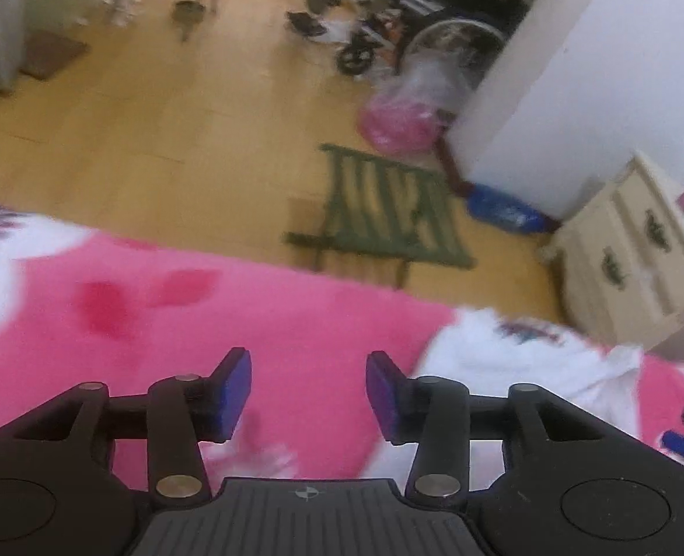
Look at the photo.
Looking through the camera, the spot at pixel (185, 34) is about 135 cm away.
From the camera's viewpoint, the farther of the spot at pixel (166, 323) and the spot at pixel (520, 185) is the spot at pixel (520, 185).
In terms of distance to the camera, between the spot at pixel (422, 38) and the spot at pixel (474, 285) the larger belongs to the spot at pixel (422, 38).
From the viewpoint of this photo, the spot at pixel (222, 38) is 142 cm away.
Measured from the camera, the spot at pixel (85, 91) is 100 cm away.
